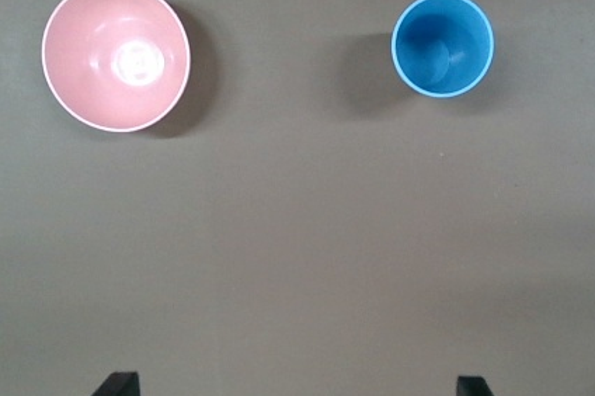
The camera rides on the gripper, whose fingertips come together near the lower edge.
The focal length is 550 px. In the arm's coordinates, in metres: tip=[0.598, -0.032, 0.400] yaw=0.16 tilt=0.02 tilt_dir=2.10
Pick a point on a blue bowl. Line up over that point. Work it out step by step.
Blue bowl: pixel (442, 37)
Spot straight below the gripper: (328, 211)
Offset right in the picture ≈ 0.114 m
Offset up in the picture ≈ 0.171 m
Picture right, in the arm's axes = (cos(yaw), sin(yaw)) = (cos(0.16), sin(0.16)) = (0.987, 0.159)
Picture up, in the arm's axes = (-sin(yaw), cos(yaw)) = (-0.159, 0.987)
Move = offset right × picture right + offset up × picture up = 0.114 × (0.987, 0.159) + 0.171 × (-0.159, 0.987) = (0.085, 0.187) m
New position = tip + move = (0.598, -0.032) + (0.085, 0.187) = (0.683, 0.155) m
Length of the move = √(0.085² + 0.187²) = 0.205 m
Lined up before the move (within 0.02 m)? 0.205 ≥ 0.02, so no
